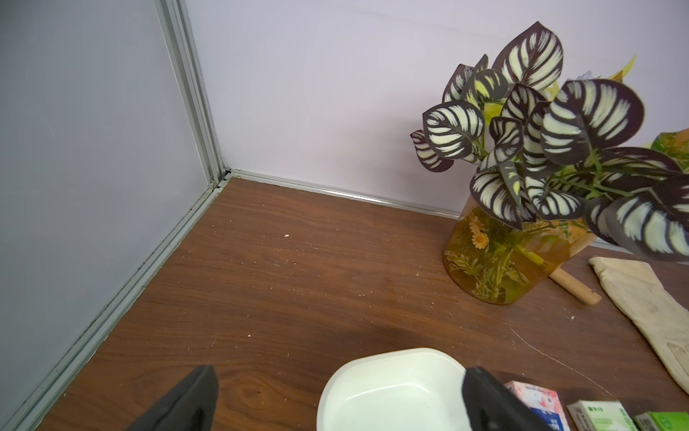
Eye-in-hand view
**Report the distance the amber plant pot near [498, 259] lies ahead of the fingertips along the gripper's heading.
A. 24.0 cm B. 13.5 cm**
A

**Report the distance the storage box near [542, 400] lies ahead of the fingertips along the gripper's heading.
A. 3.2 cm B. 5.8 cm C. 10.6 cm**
C

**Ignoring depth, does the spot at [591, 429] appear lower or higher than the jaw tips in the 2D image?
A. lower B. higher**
A

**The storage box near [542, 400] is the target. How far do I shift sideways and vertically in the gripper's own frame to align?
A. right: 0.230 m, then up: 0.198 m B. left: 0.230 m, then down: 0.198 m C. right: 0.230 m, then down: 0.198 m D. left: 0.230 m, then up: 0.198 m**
C

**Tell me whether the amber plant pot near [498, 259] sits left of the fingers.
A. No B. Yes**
A

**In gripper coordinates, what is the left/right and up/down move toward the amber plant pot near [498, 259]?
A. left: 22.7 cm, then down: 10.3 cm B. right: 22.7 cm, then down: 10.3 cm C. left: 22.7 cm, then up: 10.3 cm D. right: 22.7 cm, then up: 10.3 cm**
B

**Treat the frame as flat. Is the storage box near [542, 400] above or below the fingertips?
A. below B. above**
A

